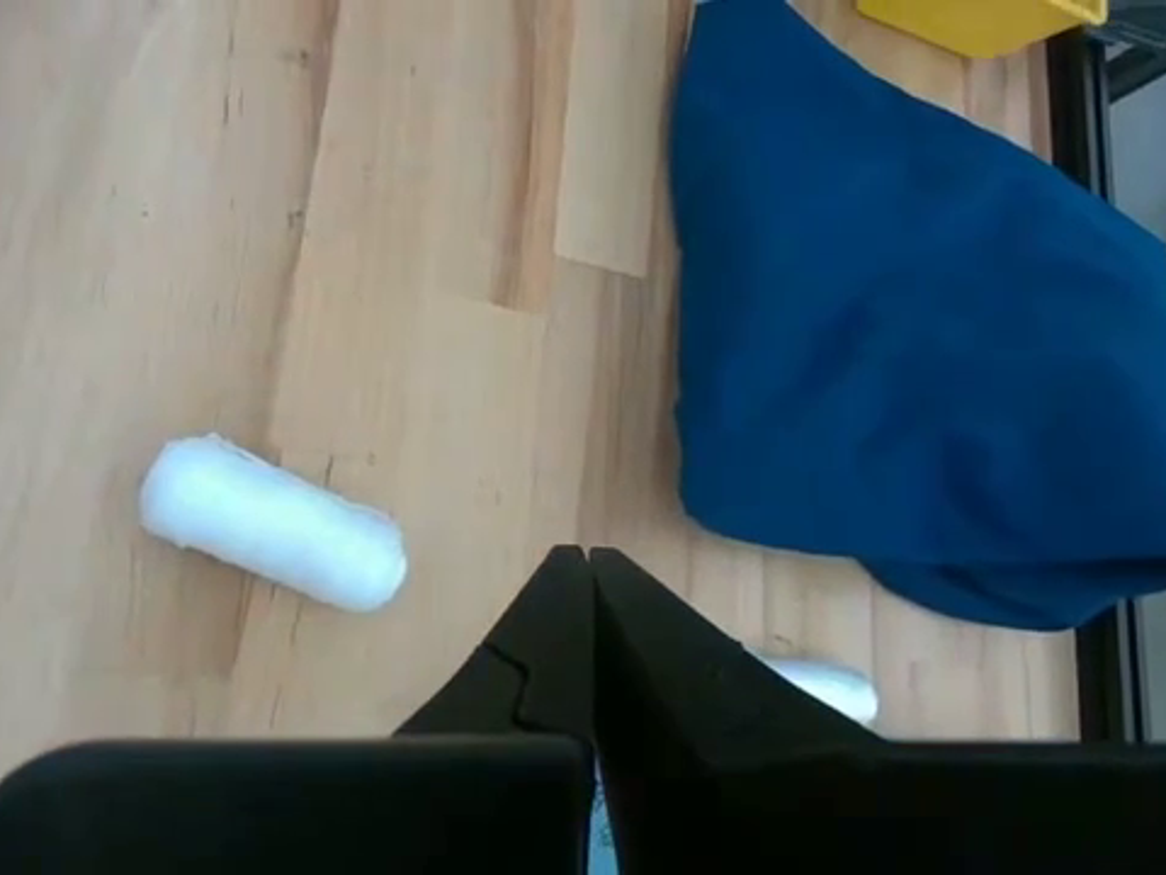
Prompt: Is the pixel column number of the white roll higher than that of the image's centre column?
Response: No

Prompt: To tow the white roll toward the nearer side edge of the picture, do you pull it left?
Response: Yes

